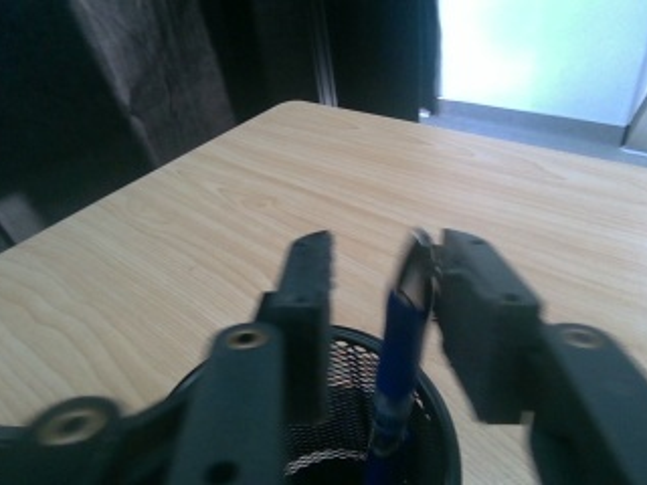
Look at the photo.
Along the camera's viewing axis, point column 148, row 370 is 11 in out.
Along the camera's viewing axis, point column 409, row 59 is 53 in out.
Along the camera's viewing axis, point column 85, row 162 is 43 in out.
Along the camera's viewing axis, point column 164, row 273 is 14 in out.
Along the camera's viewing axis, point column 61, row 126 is 41 in out.
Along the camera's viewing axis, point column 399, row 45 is 52 in out.
